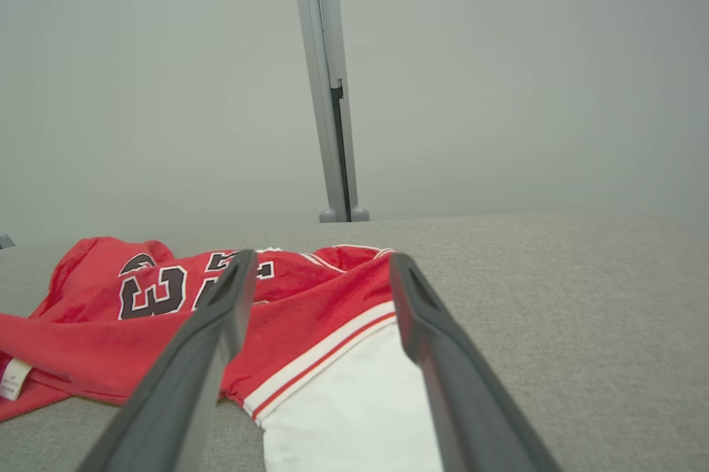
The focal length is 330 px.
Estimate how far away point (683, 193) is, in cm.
59.5
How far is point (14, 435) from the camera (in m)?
0.23
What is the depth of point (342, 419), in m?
0.20
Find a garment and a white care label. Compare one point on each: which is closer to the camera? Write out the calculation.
Garment: at (125, 290), depth ~ 29.2 cm
White care label: at (16, 372), depth ~ 25.5 cm
Comparison: 25.5 < 29.2
Answer: white care label
